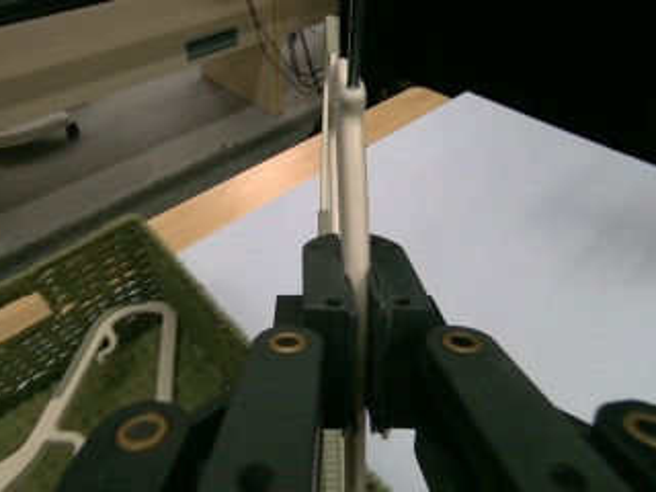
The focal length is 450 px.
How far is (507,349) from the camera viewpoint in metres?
0.42

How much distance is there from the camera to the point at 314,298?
82 mm

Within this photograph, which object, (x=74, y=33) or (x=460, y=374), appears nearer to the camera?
(x=460, y=374)

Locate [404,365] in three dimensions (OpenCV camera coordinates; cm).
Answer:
(1.4, 2.2, 8.2)

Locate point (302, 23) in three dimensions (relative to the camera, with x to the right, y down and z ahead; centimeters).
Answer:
(-10.3, -88.5, 176.0)

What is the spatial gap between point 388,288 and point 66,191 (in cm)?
169.8

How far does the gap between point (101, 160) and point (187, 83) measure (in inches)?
26.89

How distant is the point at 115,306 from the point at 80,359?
0.07 meters

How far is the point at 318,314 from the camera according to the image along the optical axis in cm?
7.9

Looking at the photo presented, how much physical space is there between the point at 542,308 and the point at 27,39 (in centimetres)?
136.9

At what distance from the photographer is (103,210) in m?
1.44

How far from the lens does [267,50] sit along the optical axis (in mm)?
1708

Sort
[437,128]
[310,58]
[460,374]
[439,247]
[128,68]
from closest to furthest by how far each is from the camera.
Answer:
[460,374], [439,247], [437,128], [128,68], [310,58]

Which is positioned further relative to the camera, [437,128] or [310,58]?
[310,58]

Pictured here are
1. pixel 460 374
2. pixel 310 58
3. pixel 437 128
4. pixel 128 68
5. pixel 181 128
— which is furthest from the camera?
pixel 310 58

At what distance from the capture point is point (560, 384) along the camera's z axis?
395 mm

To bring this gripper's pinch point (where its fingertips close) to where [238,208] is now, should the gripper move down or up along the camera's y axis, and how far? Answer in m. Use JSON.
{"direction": "up", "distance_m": 0.057}

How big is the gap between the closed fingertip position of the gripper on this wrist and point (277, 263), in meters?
0.37

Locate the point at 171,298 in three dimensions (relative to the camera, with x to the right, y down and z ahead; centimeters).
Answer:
(-13.9, 4.6, 38.7)

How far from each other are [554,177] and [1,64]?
133.2cm

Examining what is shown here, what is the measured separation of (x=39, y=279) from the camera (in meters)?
0.32

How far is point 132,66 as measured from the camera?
4.511 feet

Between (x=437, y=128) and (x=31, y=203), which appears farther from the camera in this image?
(x=31, y=203)

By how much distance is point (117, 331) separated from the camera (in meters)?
0.40

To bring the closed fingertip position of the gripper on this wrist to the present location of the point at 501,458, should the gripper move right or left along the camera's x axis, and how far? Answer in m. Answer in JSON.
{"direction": "right", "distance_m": 0.016}

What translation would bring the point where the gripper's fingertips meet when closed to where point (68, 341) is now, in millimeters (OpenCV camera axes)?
(-227, 75, 256)

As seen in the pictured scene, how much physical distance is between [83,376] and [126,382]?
0.05m
